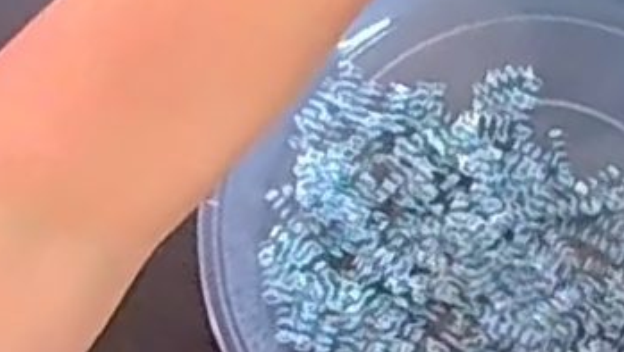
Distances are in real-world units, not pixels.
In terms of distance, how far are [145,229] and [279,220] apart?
161mm

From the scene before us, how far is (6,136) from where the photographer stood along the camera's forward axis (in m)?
0.26

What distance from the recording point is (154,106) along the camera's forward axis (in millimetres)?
261

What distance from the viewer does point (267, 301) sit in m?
0.42

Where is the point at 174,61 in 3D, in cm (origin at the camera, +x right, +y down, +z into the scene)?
(-3.0, -2.6, 26.1)

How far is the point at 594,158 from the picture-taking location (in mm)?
426

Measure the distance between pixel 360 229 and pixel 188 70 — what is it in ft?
0.58

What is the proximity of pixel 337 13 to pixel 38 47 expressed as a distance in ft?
0.23

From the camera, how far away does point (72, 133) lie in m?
0.25

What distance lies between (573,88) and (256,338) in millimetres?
169

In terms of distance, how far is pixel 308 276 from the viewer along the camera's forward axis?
0.42 meters

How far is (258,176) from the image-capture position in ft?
1.45

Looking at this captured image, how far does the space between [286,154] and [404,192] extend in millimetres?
49

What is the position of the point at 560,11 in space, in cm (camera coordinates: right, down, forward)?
(10.2, -6.8, 46.0)

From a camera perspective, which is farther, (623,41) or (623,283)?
(623,41)

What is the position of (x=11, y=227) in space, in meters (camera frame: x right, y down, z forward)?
(-0.062, 0.011, 0.250)

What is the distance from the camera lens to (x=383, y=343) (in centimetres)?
41.3

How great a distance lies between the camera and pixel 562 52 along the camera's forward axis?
46.6cm
